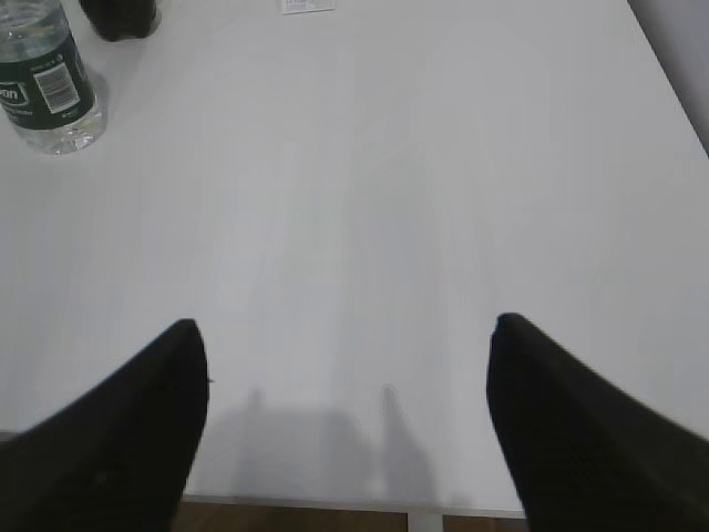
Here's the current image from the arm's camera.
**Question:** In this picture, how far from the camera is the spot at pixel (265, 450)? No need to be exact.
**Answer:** 26 cm

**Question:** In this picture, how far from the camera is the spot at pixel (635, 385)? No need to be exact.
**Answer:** 29 cm

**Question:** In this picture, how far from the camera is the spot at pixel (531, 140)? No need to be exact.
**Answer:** 39 cm

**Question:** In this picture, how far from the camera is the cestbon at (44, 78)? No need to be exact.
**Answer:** 32 cm

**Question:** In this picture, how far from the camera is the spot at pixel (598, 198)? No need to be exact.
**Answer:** 36 cm

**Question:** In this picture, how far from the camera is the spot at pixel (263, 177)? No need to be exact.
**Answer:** 36 cm

